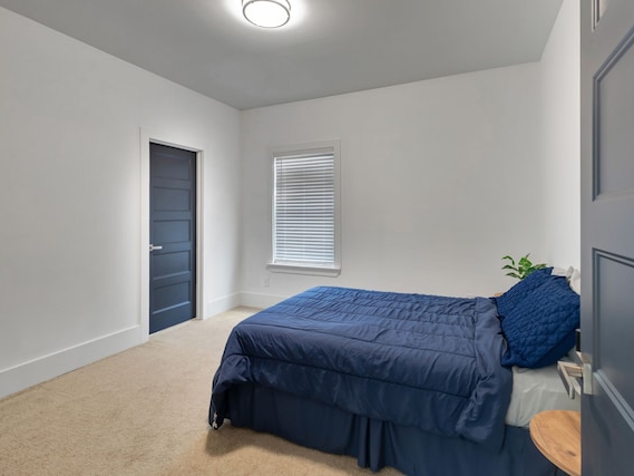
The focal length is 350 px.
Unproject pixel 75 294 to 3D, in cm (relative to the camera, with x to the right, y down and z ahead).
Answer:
(-206, 49, 305)

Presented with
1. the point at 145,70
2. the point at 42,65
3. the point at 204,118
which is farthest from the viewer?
the point at 204,118

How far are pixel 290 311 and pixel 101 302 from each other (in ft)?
6.49

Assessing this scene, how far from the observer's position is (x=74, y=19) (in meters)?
2.70

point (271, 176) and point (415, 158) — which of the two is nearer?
point (415, 158)

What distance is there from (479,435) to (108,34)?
376cm

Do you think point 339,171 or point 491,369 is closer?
point 491,369

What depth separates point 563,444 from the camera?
116 centimetres

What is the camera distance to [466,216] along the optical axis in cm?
354

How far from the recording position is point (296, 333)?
6.54 ft

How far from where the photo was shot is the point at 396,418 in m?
1.66

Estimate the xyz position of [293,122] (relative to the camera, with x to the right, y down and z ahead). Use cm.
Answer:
(-29, -150, 447)

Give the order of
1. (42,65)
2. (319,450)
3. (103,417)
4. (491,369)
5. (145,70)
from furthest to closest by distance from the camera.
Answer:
1. (145,70)
2. (42,65)
3. (103,417)
4. (319,450)
5. (491,369)

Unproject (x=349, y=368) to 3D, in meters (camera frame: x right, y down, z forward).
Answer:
(0.17, 0.68, 1.79)

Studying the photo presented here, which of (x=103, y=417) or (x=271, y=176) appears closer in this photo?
(x=103, y=417)

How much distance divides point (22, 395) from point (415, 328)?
285 centimetres

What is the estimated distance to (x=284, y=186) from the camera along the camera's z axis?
15.2ft

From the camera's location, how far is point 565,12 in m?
2.28

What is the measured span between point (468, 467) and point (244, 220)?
3.99 m

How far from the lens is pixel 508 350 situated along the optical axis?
164 centimetres

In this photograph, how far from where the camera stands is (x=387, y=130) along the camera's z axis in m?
3.90

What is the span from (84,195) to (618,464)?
3661mm

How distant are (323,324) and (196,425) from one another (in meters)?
1.02
